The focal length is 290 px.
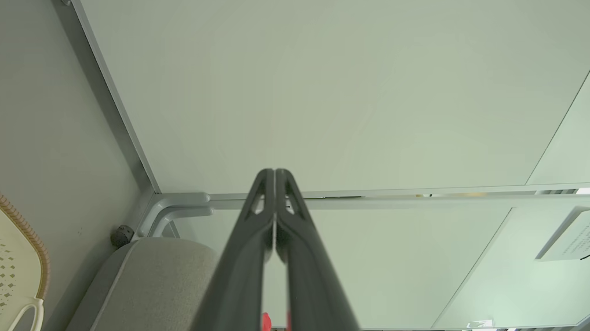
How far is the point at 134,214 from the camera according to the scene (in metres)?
0.86

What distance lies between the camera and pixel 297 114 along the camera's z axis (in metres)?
0.73

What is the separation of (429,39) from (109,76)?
736 millimetres

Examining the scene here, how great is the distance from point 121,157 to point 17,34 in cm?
40.2

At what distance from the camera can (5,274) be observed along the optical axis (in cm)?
35.7

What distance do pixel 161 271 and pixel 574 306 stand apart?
6.275ft

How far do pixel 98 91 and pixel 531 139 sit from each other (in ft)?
3.82

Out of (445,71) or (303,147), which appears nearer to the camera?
(445,71)

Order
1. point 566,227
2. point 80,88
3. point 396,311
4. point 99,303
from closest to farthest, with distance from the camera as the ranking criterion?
point 99,303, point 80,88, point 566,227, point 396,311

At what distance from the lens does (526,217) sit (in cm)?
101.5

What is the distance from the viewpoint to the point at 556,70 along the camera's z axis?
0.68 metres

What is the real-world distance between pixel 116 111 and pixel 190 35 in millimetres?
365

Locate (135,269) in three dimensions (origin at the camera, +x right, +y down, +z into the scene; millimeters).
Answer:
(-364, 240, 616)

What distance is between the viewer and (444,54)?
65.0cm

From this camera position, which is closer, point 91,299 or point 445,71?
point 91,299

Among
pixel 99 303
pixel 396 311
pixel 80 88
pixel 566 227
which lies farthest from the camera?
pixel 396 311

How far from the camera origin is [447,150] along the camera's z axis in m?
0.82

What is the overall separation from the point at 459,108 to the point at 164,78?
28.55 inches

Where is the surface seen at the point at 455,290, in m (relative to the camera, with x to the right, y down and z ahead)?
(0.704, 0.552, 1.311)

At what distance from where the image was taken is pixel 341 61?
65.2cm

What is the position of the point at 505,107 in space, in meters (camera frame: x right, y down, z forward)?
(0.519, -0.144, 0.741)

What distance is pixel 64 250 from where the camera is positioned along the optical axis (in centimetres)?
57.2
